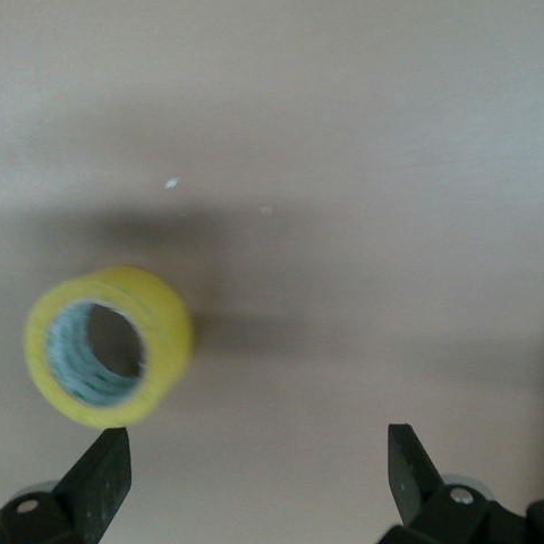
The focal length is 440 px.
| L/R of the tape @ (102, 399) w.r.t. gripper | Left |
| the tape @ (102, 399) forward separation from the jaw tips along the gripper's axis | 142 millimetres |
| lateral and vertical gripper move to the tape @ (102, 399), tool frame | Left: 120 millimetres, down: 46 millimetres |
